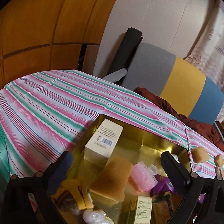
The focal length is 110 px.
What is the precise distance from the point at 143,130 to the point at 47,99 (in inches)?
13.48

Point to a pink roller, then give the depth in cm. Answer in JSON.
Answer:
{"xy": [143, 177], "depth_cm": 17.5}

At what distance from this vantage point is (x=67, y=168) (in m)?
0.087

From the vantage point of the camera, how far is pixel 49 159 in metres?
0.184

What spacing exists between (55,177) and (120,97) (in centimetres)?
42.9

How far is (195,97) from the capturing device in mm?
792

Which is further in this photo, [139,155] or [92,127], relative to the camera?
[139,155]

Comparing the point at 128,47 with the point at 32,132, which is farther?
the point at 128,47

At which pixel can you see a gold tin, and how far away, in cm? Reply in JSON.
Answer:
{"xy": [151, 143], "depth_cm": 27.3}

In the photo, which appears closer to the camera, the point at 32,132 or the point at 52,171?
the point at 52,171

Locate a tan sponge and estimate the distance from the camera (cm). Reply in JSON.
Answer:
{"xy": [111, 177], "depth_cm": 14.8}

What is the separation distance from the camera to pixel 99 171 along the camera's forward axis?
0.199 m

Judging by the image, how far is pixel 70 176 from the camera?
0.168m

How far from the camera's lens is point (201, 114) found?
813 millimetres

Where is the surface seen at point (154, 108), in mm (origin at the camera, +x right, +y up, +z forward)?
(192, 17, 454)

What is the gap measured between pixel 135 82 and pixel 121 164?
2.972 feet

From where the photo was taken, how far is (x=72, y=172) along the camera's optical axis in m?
0.178

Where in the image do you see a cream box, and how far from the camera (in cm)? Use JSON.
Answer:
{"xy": [103, 138], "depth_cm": 21.1}

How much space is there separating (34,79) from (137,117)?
544mm

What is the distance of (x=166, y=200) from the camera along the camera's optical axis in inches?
5.50

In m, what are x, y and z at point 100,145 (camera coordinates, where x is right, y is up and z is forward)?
(-0.022, -0.064, 0.194)
